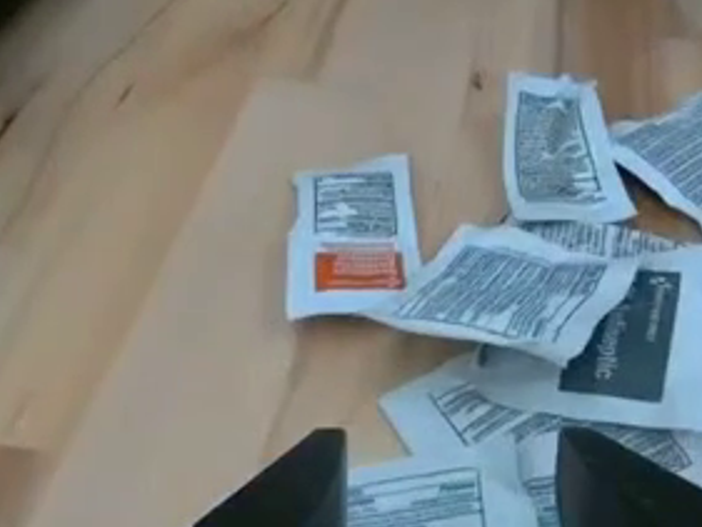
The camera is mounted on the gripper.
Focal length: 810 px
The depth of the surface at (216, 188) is 24 cm.
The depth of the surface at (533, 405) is 16 cm.
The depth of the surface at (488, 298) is 17 cm.
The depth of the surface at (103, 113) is 27 cm.
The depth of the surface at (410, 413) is 17 cm.
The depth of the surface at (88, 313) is 20 cm.
